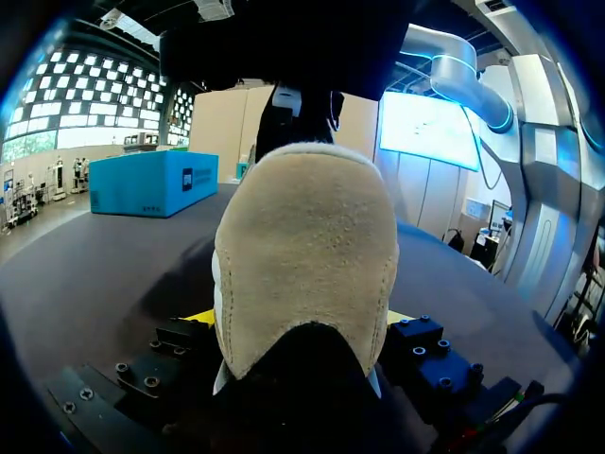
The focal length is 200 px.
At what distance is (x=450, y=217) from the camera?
2157 mm

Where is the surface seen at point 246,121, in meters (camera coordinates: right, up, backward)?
(-0.677, 1.367, -2.150)

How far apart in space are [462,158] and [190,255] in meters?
2.12

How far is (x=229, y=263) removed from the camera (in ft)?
0.23

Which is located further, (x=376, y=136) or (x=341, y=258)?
(x=376, y=136)

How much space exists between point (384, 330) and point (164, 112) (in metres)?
6.75

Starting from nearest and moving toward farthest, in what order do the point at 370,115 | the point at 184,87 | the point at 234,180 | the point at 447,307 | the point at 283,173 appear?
the point at 283,173 < the point at 447,307 < the point at 234,180 < the point at 370,115 < the point at 184,87

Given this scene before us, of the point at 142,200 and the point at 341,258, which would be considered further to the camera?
the point at 142,200

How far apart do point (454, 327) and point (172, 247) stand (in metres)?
0.36

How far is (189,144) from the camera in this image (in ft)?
7.44

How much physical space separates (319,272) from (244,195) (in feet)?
0.13

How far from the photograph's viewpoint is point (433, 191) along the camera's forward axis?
2.14 meters

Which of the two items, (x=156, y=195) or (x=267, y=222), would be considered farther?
(x=156, y=195)

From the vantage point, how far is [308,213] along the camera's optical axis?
0.07 metres

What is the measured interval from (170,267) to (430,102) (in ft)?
7.39

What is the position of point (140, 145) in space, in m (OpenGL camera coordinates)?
(-3.008, 1.622, -2.579)

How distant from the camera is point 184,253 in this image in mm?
232

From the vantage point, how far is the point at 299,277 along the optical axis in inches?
2.68

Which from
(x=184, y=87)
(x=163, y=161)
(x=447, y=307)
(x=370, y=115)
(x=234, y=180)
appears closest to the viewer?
(x=447, y=307)

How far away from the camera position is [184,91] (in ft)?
14.14

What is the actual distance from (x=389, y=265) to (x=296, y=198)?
45mm

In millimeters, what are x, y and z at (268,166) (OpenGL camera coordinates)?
(-11, 23, -67)

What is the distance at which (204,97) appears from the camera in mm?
2057
